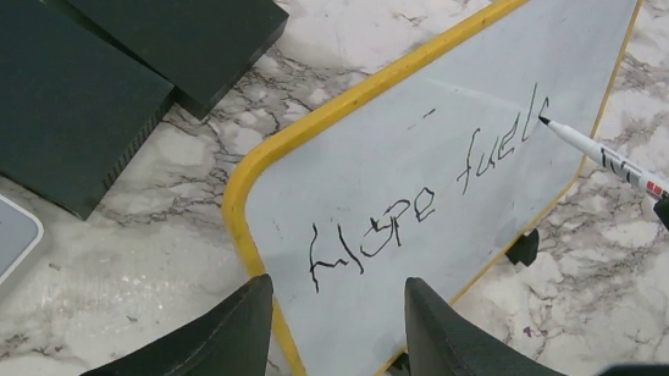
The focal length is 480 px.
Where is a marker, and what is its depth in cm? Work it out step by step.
Position in the image: (643, 180)
Opposite edges: (544, 123), (668, 194)
Span in pixels = √((668 − 544)² + (194 − 123)²) = 143 px
True span ≈ 7.9 cm
Depth = focal length × true span / span in pixels = 480 × 7.9 / 143 = 26.5 cm
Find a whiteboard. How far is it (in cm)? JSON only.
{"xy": [419, 173], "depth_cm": 21.1}
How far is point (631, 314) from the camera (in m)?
0.43
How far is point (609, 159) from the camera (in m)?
0.26
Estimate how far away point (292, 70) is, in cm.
36.2
